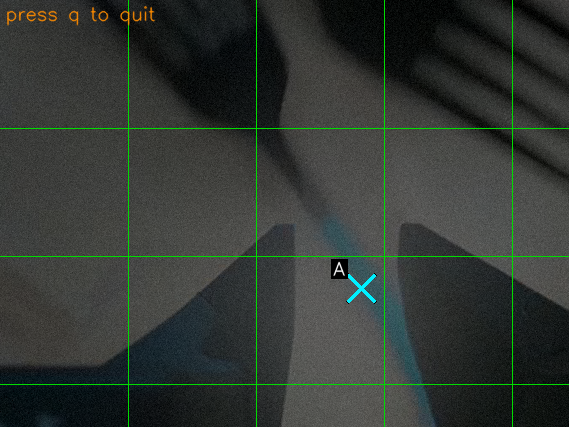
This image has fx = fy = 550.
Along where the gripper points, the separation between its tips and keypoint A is 0.8 inches.
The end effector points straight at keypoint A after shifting 0.1 inches to the right and 0.9 inches down.
